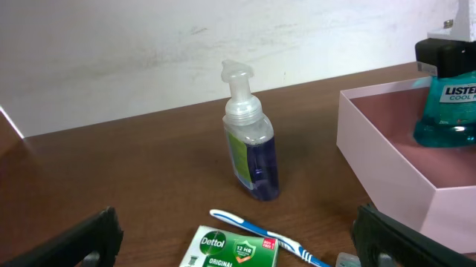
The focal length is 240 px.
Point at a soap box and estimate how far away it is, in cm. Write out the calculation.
Position in the image: (220, 248)
Endpoints: (189, 246), (278, 246)
Apparent size = 278 - 189 = 89 px
True size ~ 8.9 cm
Depth = focal length * true size / apparent size = 240 * 8.9 / 89 = 24.0 cm
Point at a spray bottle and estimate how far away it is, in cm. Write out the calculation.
Position in the image: (248, 127)
Endpoints: (225, 134), (271, 125)
Apparent size = sqrt((271 - 225)**2 + (134 - 125)**2) = 47 px
True size ~ 5.4 cm
Depth = focal length * true size / apparent size = 240 * 5.4 / 47 = 27.6 cm
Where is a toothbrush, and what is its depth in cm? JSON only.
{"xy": [222, 215], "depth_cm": 29.6}
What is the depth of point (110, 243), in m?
0.088
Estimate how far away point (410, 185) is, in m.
0.206
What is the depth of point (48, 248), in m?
0.063
